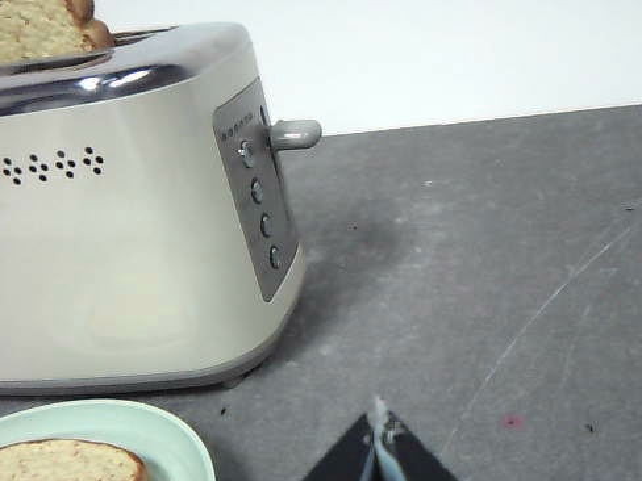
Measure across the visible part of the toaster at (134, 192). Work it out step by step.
Real size ≈ 21.3 cm
Endpoints: (134, 32), (134, 389)
Size in pixels = 389 - 32 = 357 px
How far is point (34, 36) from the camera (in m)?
0.342
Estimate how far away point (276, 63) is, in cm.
72.1
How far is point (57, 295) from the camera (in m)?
0.312
